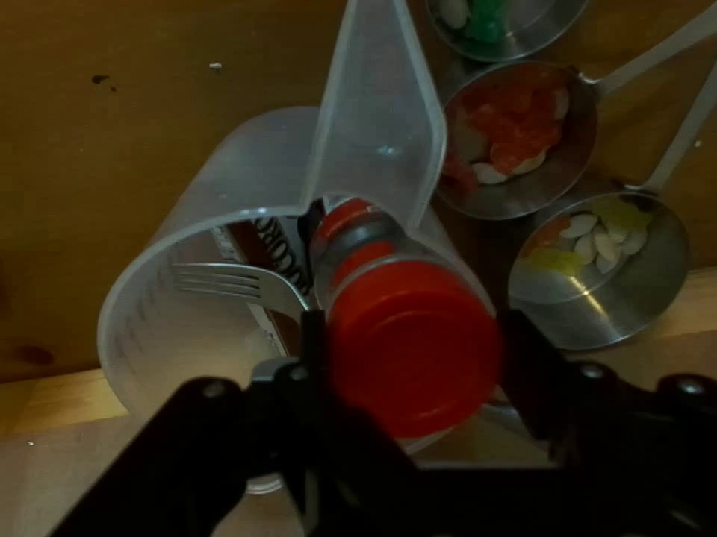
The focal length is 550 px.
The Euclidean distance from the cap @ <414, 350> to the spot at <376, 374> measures 1.3 cm.
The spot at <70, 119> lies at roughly 25.7 cm from the camera.
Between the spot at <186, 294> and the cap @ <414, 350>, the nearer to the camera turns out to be the cap @ <414, 350>.
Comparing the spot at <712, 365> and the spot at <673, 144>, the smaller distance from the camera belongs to the spot at <673, 144>.
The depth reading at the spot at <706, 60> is 25.3 cm.
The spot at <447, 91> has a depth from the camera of 23.2 cm.
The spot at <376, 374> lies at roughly 15.1 cm from the camera.
